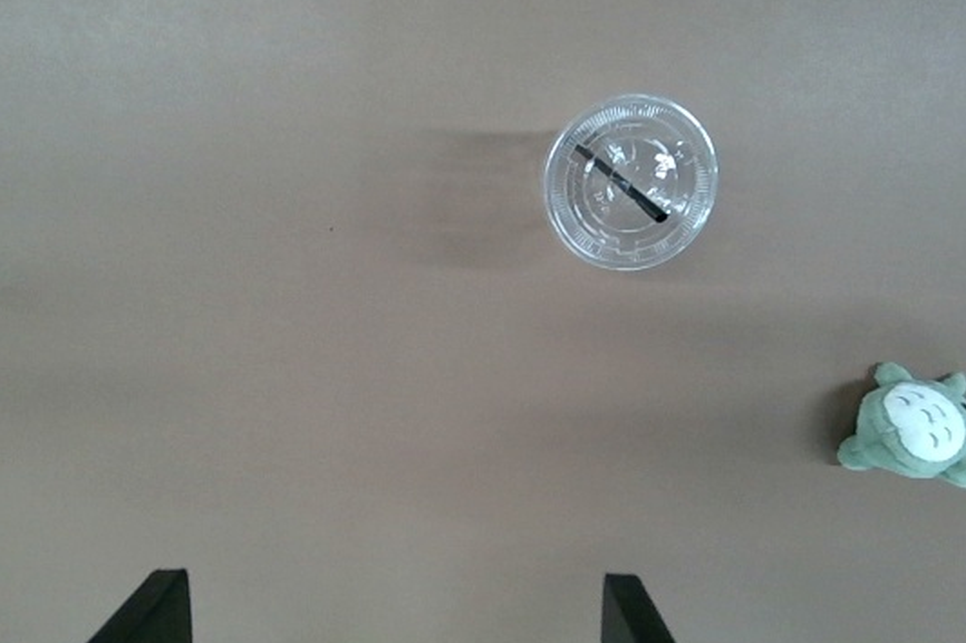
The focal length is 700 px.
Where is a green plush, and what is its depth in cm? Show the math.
Pixel: (919, 428)
Edges: (908, 476), (923, 381)
Span in pixels = sqrt((923 - 908)^2 + (476 - 381)^2) = 96 px
True span: about 7.5 cm
Depth = focal length * true span / span in pixels = 700 * 7.5 / 96 = 54.7 cm
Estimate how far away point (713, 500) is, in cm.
61.4
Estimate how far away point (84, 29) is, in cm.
50.0
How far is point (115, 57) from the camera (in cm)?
50.5
